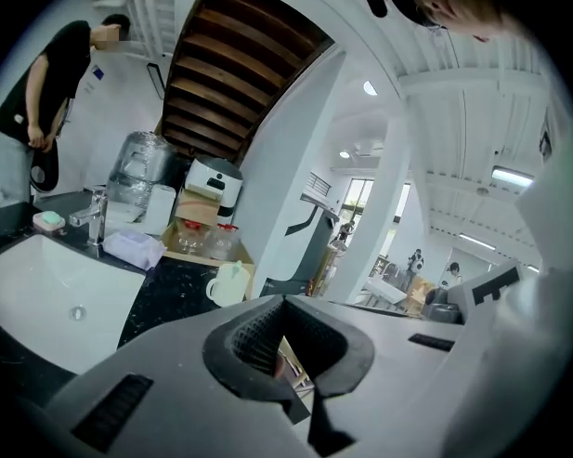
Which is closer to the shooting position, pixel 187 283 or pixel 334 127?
pixel 187 283

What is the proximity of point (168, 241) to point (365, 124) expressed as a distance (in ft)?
21.162

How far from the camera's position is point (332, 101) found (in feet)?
2.511

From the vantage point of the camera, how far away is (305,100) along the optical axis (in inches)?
40.45

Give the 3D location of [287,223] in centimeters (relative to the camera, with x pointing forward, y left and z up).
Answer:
(87.6, -0.6, 3.5)

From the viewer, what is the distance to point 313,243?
1392 millimetres

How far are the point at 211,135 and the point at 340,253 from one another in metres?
2.564

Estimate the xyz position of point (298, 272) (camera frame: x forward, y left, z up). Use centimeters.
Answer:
(138.0, -12.3, -44.2)

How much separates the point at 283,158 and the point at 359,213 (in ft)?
22.633

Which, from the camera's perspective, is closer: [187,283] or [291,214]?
[187,283]

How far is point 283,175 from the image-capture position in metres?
0.924

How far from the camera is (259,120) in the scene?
1630 mm

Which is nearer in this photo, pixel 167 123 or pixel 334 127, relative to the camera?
pixel 167 123

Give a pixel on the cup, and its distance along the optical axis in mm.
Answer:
(229, 284), 327 mm

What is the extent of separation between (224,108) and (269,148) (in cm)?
92.3

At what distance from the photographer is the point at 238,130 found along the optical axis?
1.720 m

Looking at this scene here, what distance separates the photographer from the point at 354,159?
22.032ft

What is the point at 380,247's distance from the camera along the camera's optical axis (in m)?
1.221
